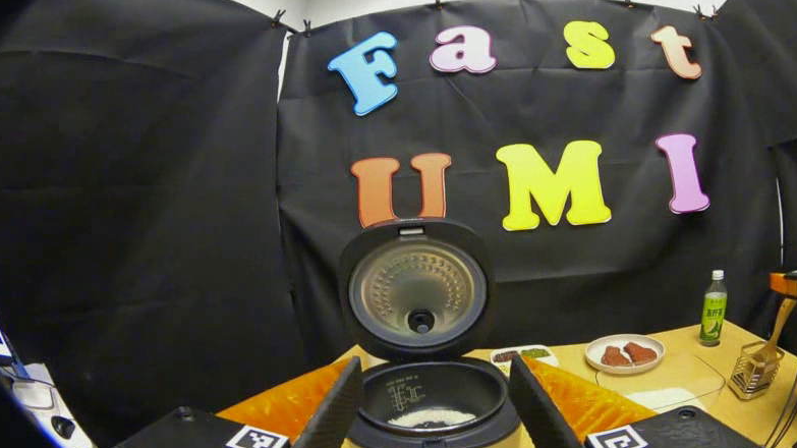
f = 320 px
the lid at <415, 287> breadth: 21 centimeters
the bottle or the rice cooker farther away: the bottle
